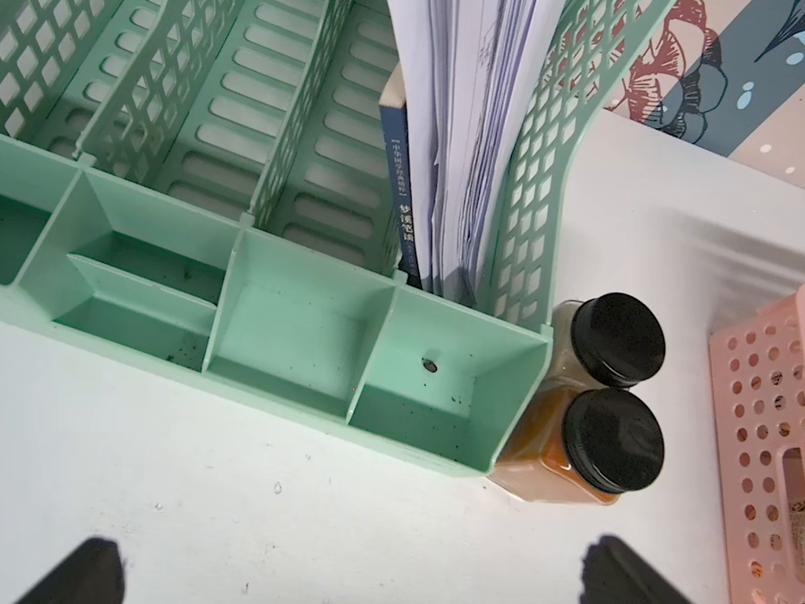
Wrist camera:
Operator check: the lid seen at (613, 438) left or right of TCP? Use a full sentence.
Relative to my fingers, the lid seen at (613, 438) is on my right.

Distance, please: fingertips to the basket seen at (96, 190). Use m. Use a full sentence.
The gap from the gripper tips to the basket seen at (96, 190) is around 0.220 m.

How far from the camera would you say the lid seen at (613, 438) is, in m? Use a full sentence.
In this image, the depth of the lid seen at (613, 438) is roughly 0.224 m.

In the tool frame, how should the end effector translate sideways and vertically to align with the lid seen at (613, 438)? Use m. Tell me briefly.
Go 0.116 m right and 0.076 m down.

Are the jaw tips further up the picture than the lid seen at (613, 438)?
No.

